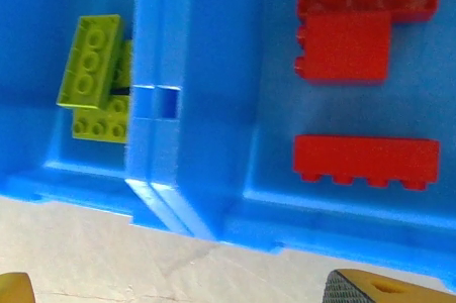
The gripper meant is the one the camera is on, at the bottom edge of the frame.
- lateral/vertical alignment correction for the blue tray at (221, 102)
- Right by 0.021 metres, then up by 0.008 metres.
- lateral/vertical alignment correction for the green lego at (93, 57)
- Left by 0.055 metres, then up by 0.008 metres.
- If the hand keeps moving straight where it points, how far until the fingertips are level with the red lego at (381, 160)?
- ~0.097 metres.
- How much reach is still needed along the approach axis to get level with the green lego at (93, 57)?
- ~0.192 metres.
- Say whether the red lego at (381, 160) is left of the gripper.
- Nope.
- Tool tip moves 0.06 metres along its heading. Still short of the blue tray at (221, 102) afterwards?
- Yep.
